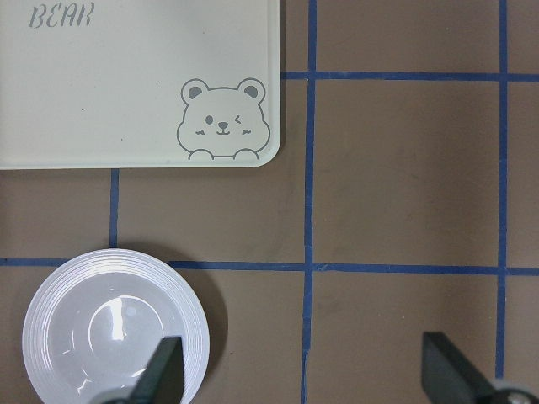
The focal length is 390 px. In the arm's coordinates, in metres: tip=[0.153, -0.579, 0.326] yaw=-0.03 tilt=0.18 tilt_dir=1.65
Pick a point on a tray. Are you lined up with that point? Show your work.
Tray: at (126, 83)
Where the gripper would land: (288, 267)
Error right in the image ≈ -0.198 m
Error up in the image ≈ 0.233 m
Image right, in the arm's axes = (cos(yaw), sin(yaw)) = (cos(-0.03), sin(-0.03)) = (1.000, -0.030)
Image up, in the arm's axes = (-sin(yaw), cos(yaw)) = (0.030, 1.000)
Move = error right × image right + error up × image up = -0.198 × (1.000, -0.030) + 0.233 × (0.030, 1.000) = (-0.191, 0.239) m
New position = tip + move = (0.153, -0.579) + (-0.191, 0.239) = (-0.038, -0.340) m
Length of the move = √((-0.191)² + 0.239²) = 0.306 m
Lined up (within 0.02 m)? 0.306 ≥ 0.02, so no
